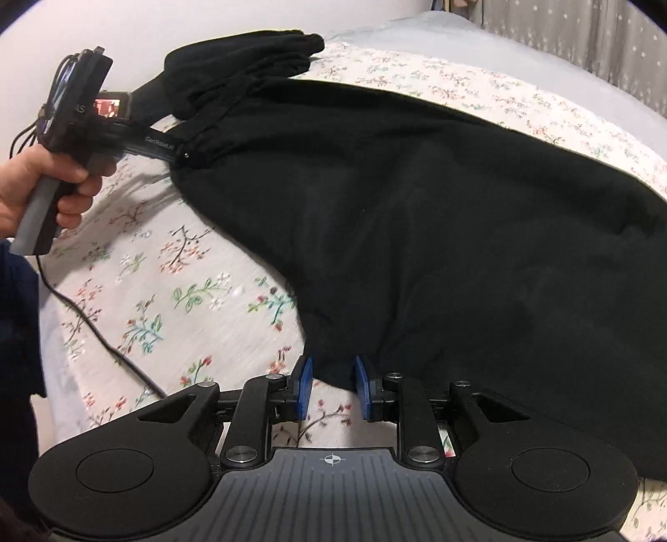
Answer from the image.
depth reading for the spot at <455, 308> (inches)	6.2
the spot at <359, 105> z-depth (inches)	10.6
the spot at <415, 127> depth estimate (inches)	9.3
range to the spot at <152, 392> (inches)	6.1
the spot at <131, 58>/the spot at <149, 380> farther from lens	spot at <131, 58>
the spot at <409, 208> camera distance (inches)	7.7
